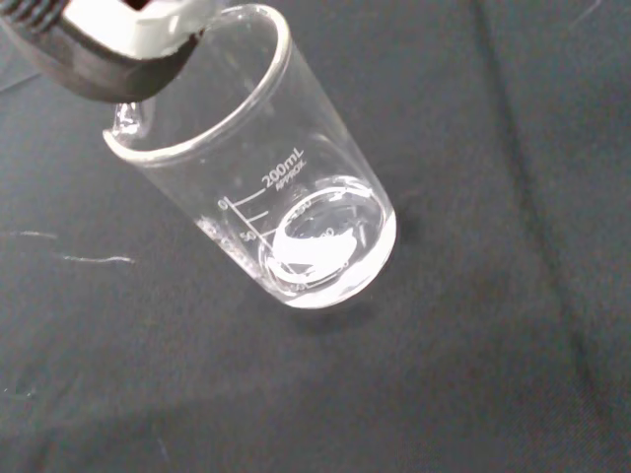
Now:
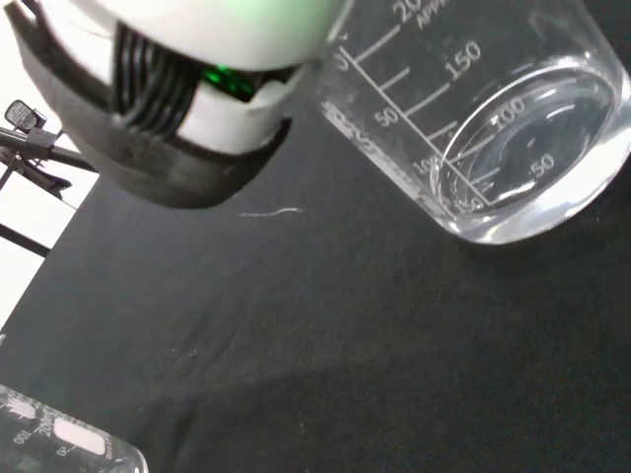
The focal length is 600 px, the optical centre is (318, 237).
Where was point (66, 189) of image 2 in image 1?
out of view
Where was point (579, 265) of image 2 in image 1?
[362, 328]
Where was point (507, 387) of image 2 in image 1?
[321, 411]
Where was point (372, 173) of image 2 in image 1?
[201, 236]
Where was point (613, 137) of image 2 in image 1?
[381, 246]
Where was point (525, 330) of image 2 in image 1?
[331, 372]
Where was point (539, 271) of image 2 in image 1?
[338, 330]
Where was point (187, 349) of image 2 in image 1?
[23, 389]
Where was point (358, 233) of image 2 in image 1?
[194, 288]
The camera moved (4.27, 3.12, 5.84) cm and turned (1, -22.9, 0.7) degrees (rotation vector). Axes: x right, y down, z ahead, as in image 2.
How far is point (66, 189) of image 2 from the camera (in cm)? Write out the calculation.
In image 1: out of view, so can't triangulate
Depth ≈ 363.8 cm
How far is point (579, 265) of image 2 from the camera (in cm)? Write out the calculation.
In image 1: (362, 328)
Lens distortion: small
With the camera's turn undone = (362, 328) rotated by (-1, 22.9, -0.7) degrees = (627, 348)
Disparity in y = 348 − 265 = 83 px
Pixels from centre = 348 − 237 = 111 px
Depth = (focal length × move down − pixels from centre × move ahead) ÷ disparity = (600 × 3.12 − 111 × 5.84) ÷ 83 = (1872 − 648.24) ÷ 83 = 1223.76 ÷ 83 = 14.7 cm
